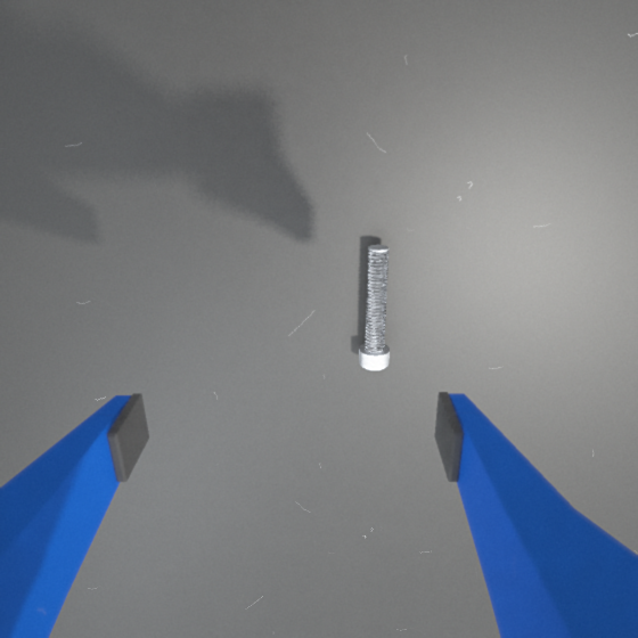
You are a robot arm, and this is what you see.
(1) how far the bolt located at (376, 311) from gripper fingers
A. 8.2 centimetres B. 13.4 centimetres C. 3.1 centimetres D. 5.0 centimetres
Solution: A. 8.2 centimetres
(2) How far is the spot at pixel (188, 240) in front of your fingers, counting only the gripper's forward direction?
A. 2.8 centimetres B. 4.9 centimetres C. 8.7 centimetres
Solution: C. 8.7 centimetres
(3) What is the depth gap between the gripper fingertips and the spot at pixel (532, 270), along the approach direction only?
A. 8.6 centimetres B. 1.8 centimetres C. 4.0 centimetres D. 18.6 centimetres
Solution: A. 8.6 centimetres
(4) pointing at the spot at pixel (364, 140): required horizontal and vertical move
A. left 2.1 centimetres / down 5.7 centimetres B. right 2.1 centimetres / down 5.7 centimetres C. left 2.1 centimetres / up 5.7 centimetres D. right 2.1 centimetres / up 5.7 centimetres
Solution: D. right 2.1 centimetres / up 5.7 centimetres
